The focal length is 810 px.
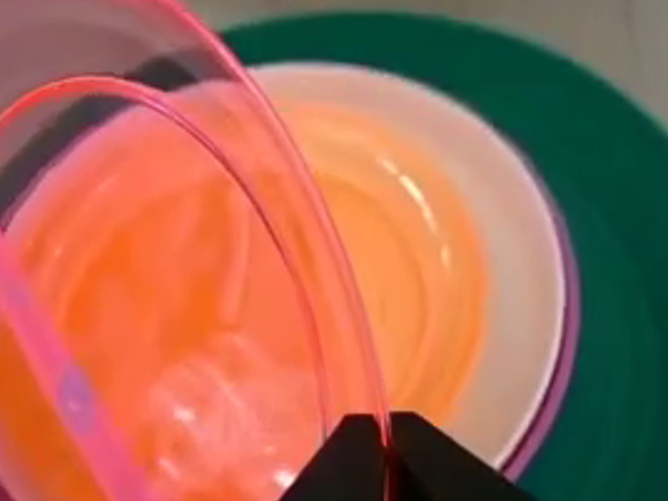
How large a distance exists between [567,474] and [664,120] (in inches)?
6.46

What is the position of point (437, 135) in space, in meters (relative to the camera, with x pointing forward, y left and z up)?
(0.288, -0.036, 0.040)

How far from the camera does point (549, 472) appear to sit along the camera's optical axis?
228mm

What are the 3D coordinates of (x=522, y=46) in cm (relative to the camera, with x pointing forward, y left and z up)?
(30.0, -6.8, 7.3)

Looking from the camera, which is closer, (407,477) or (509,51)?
(407,477)

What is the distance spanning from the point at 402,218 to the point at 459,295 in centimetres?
3.8

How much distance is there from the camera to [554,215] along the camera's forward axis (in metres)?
0.262

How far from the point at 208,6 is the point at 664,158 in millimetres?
231

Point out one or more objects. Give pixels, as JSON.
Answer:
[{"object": "orange plate", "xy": [170, 322]}]

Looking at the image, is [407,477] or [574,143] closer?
[407,477]

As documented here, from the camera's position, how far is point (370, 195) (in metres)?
0.286

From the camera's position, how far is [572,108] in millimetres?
294

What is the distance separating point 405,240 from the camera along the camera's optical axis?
0.907 ft

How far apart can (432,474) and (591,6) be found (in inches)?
13.00

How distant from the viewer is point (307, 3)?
392 mm

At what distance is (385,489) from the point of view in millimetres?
81

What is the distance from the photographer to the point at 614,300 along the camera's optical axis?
266mm

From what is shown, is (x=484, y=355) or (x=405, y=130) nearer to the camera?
(x=484, y=355)
